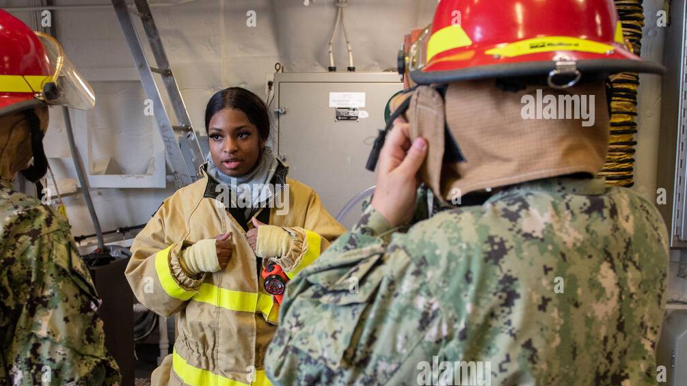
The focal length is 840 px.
Question: Estimate how far from the lens the electrical junction box at (332,130) is. Report lengths in cm. Tell me briefly.
Answer: Maybe 347 centimeters.

Question: How far apart are the red firefighter helmet at (525,20) and the electrical junction box at (332,130) in real space, point to point, in cm? Tell me briefly.
Answer: Close to 237 centimeters.

Question: What's the camera depth reading for the camouflage uniform jacket at (495,319), in cm? Tell me briefly.
Answer: Maybe 103 centimeters.

